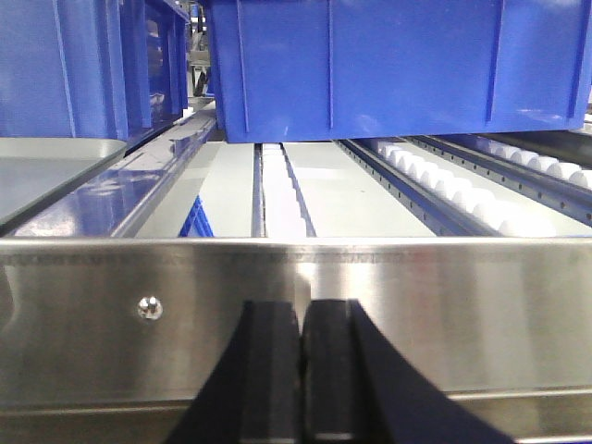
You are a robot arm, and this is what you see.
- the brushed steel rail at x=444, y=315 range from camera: 177 millimetres
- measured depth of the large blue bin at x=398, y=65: 538 millimetres
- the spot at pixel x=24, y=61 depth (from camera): 367 millimetres
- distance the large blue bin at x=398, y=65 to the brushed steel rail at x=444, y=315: 421 millimetres
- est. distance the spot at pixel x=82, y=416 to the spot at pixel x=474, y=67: 535 millimetres
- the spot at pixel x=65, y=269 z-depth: 160 millimetres
